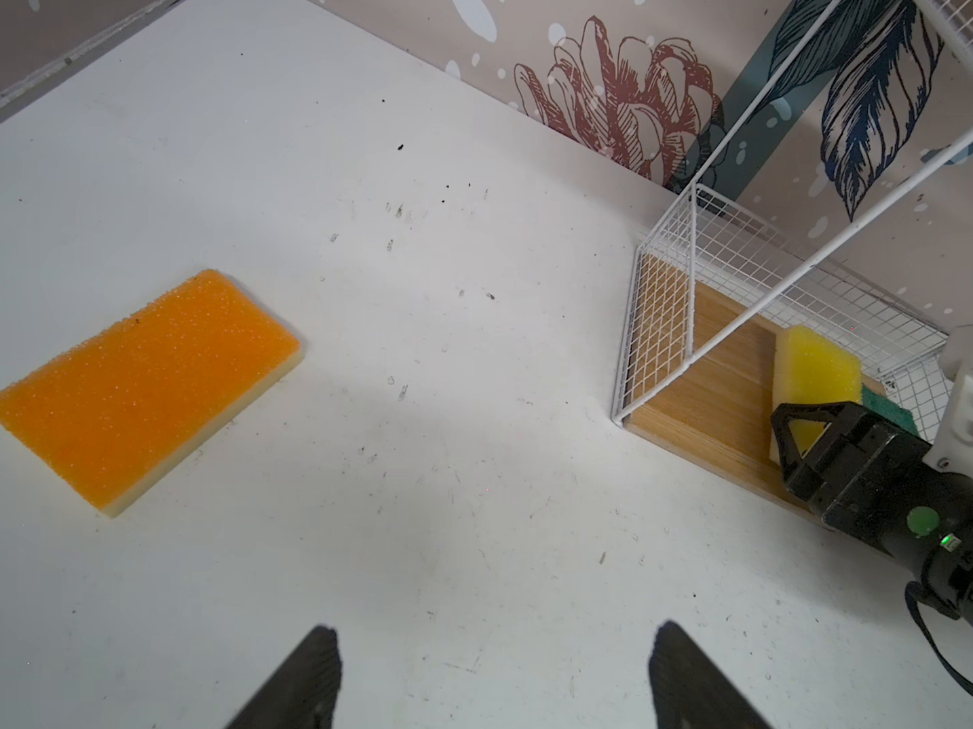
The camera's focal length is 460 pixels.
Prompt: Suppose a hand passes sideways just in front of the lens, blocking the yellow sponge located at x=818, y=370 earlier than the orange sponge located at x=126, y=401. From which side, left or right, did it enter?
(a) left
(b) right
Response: (b) right

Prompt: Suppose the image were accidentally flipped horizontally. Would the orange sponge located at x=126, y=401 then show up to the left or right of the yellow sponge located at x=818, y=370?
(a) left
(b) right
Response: (b) right

